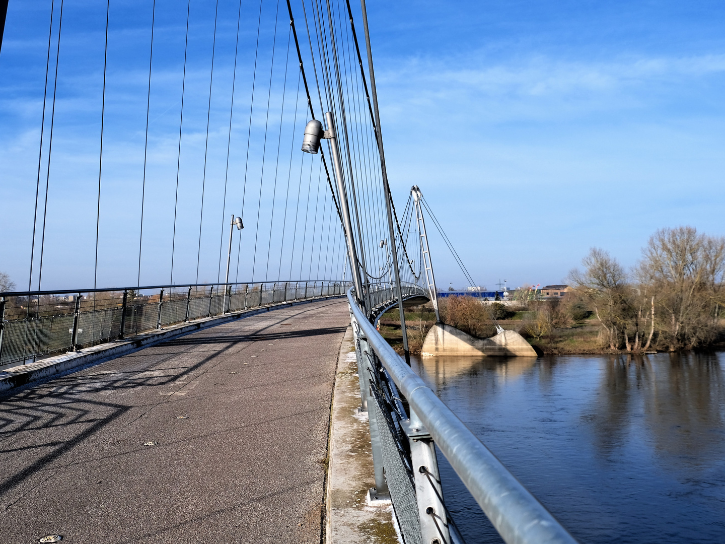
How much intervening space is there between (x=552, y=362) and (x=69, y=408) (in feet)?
158

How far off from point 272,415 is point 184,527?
96.5 inches

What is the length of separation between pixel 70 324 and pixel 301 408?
5.03 m

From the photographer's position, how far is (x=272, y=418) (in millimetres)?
5368

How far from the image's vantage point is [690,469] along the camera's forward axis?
24185 millimetres

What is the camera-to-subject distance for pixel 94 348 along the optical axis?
953 cm

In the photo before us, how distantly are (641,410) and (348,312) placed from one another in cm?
2002

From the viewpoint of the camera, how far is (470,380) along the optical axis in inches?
1626

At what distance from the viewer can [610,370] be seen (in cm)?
4505

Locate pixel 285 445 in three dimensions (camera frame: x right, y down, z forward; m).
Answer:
(-0.54, 1.21, 4.52)

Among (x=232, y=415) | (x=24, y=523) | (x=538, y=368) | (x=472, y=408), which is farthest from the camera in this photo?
(x=538, y=368)

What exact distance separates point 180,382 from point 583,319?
6318 cm

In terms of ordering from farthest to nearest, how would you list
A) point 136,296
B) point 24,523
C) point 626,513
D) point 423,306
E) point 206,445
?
point 423,306 > point 626,513 > point 136,296 > point 206,445 > point 24,523

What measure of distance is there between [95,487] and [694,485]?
23885mm

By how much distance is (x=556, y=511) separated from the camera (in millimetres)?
18880

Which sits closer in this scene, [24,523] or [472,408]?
[24,523]

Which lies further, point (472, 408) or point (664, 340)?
point (664, 340)

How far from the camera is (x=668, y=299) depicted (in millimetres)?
54472

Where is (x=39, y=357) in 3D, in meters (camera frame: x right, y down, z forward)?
(-4.19, 1.11, 8.26)

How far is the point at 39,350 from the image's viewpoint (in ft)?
27.3

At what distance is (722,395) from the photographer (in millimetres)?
36344

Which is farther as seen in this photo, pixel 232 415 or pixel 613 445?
pixel 613 445

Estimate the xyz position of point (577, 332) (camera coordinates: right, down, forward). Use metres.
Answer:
(19.94, 5.58, 60.51)
